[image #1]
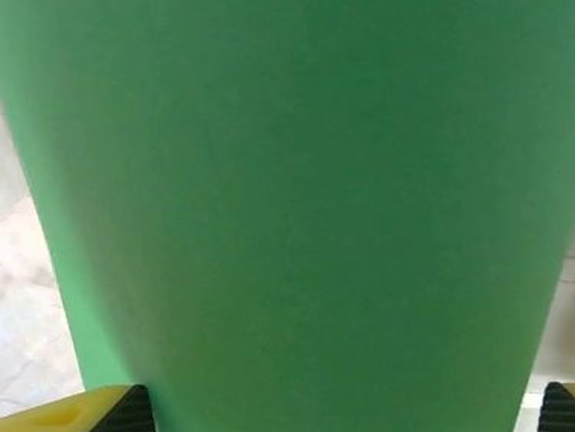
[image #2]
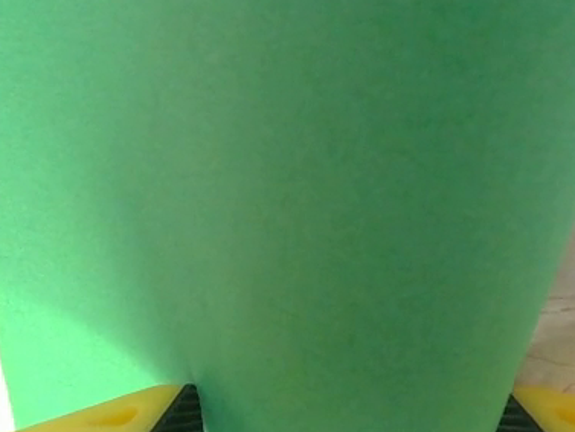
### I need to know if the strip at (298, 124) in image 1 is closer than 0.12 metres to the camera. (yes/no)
yes

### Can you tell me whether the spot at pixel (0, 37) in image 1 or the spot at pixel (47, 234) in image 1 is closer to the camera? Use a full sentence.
In the depth comparison of the spot at pixel (0, 37) in image 1 and the spot at pixel (47, 234) in image 1, the closer one is the spot at pixel (0, 37) in image 1.

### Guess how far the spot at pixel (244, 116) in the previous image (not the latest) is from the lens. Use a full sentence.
The scene depth at the spot at pixel (244, 116) in the previous image (not the latest) is 0.081 metres.

